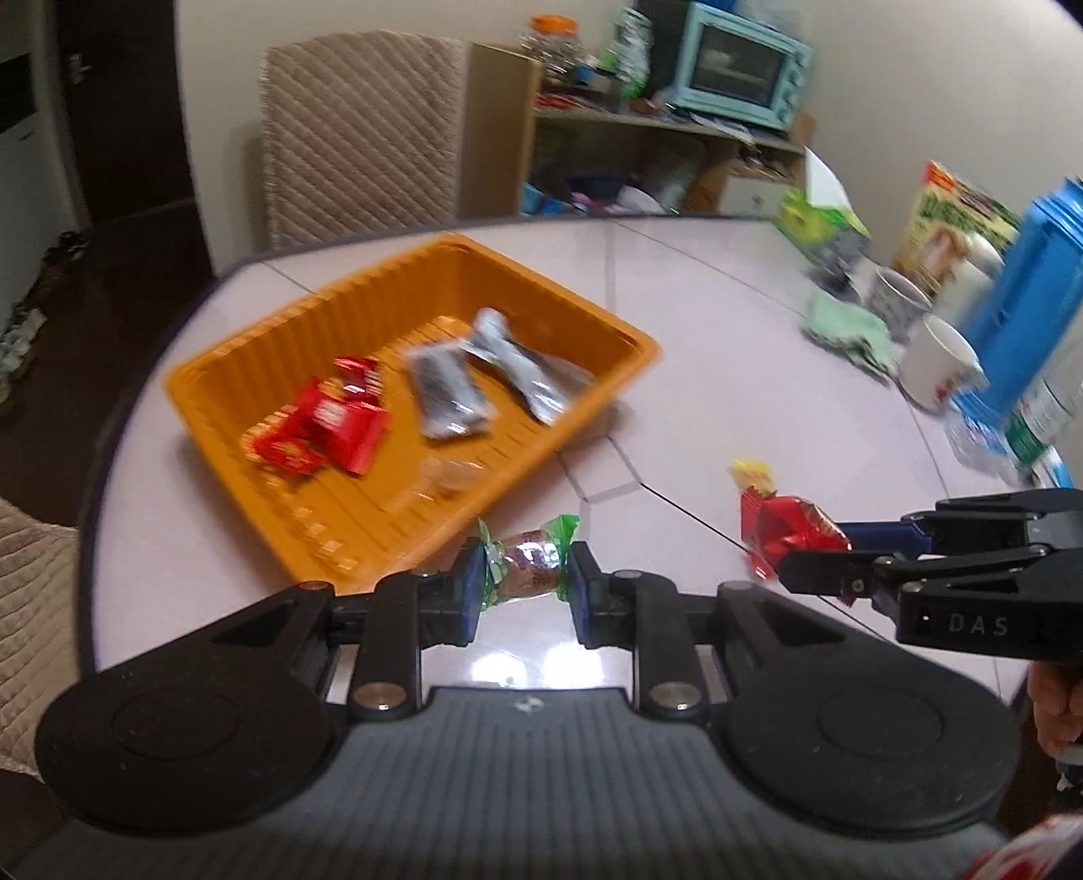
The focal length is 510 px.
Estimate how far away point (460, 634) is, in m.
0.10
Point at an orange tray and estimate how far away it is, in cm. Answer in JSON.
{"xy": [336, 526], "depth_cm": 28.7}
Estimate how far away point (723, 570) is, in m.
0.30
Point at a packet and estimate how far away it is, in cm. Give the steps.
Position in the image: (453, 405)
Endpoints: (417, 396), (474, 382)
Apparent span = √((474 − 417)² + (396 − 382)²) = 59 px
Physical span ≈ 4.1 cm
Distance from the camera = focal length × physical span / apparent span = 510 × 4.1 / 59 = 35.4 cm
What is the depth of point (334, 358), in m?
0.36
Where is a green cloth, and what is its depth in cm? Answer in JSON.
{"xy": [844, 328], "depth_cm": 49.4}
